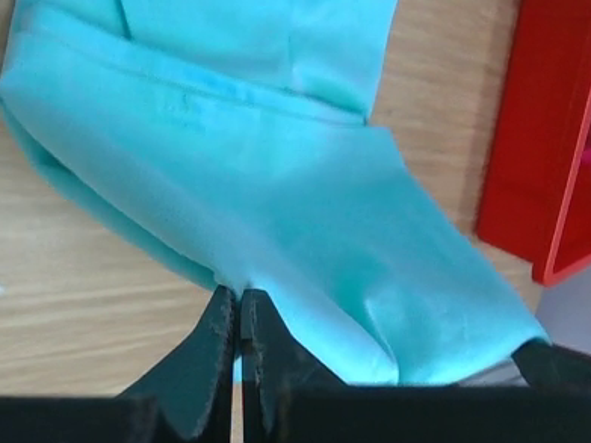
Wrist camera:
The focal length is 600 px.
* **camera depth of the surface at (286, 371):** 9.1 cm
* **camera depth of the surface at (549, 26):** 46.6 cm
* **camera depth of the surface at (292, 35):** 31.6 cm
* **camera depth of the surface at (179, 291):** 33.2 cm
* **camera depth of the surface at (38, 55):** 22.5 cm
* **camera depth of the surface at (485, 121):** 50.8 cm
